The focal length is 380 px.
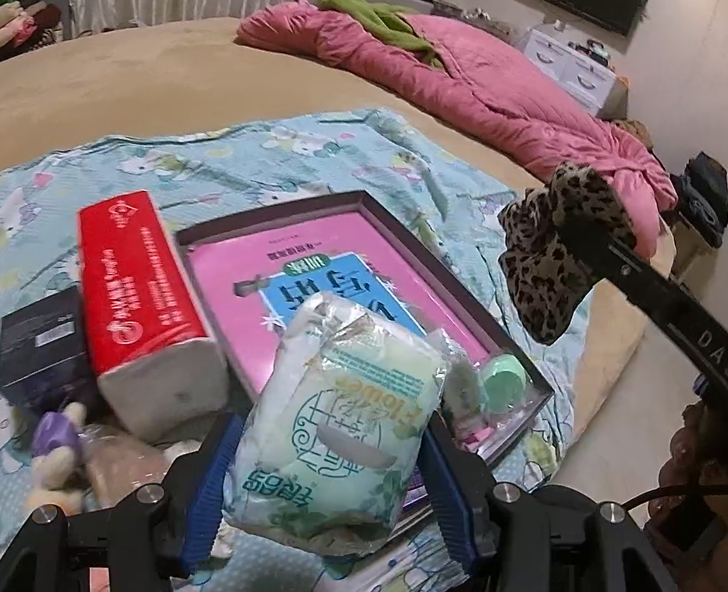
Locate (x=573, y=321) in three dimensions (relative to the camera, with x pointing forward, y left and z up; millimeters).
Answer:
(405, -253, -27)

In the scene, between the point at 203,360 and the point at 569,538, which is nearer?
the point at 569,538

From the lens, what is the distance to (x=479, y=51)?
35.31 inches

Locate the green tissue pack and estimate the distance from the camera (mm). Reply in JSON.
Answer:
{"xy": [340, 427], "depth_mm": 95}

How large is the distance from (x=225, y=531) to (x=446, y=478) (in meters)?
0.182

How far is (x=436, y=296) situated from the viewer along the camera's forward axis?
0.385 m

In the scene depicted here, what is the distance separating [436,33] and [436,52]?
11.8cm

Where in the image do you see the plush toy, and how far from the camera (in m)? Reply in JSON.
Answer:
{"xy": [54, 458], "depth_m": 0.147}

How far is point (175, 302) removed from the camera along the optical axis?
0.660 ft

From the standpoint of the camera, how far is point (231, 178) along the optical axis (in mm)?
438

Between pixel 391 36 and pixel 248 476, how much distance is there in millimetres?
1123

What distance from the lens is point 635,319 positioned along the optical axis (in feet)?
1.656

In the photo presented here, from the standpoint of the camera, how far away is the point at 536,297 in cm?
18.3

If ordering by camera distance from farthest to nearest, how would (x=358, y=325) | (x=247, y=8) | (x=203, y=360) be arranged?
(x=247, y=8) → (x=203, y=360) → (x=358, y=325)

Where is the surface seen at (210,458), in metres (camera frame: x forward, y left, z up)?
(0.084, 0.038, -0.041)

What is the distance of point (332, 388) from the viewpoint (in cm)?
9.9

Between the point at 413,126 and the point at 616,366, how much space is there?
573 millimetres

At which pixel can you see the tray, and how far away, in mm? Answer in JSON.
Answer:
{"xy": [525, 360], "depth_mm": 320}

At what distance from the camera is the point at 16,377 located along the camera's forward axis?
0.521 ft

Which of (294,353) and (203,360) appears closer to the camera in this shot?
(294,353)
